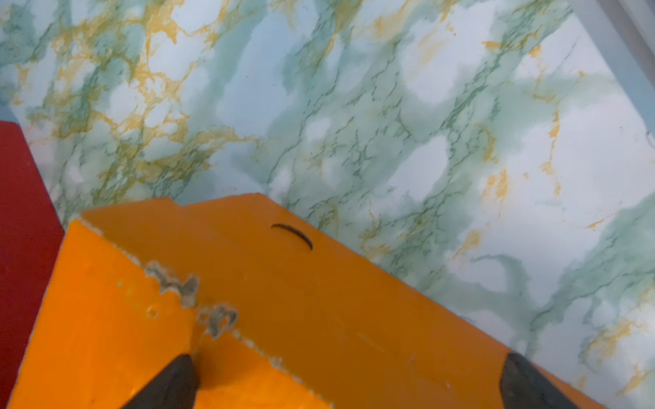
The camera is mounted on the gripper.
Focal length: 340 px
The surface at (99, 23) — depth? 23.2 centimeters.
Find how much deeper the surface at (361, 151) is than the surface at (64, 329) in this image. 7.7 centimeters.
Judge whether the surface at (17, 53) lies more than 10 centimeters away from the camera. Yes or no? Yes.
camera-to-surface at (3, 122) minus camera-to-surface at (612, 230)? 8.6 centimeters.
i need the depth for the surface at (410, 98) 18.4 centimeters.
